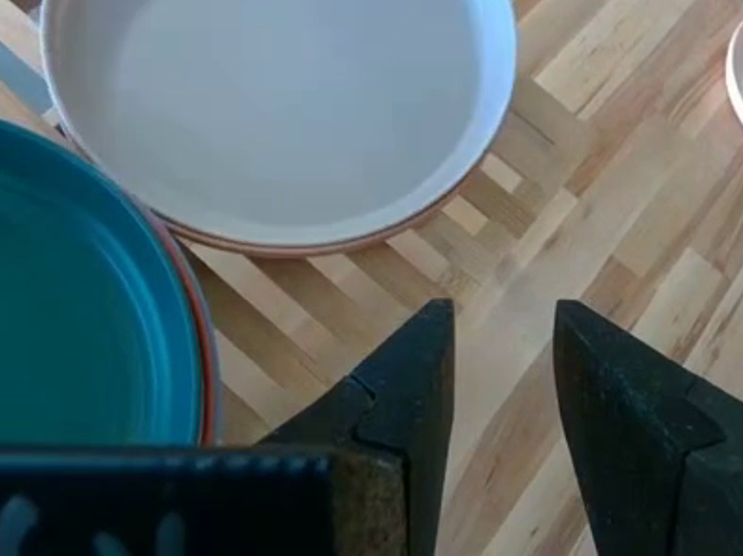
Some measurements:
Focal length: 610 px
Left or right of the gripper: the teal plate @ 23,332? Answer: left
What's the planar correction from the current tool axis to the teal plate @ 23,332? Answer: Left by 5.7 in, down by 1.6 in
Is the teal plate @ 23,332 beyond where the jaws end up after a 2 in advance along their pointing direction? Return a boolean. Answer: True
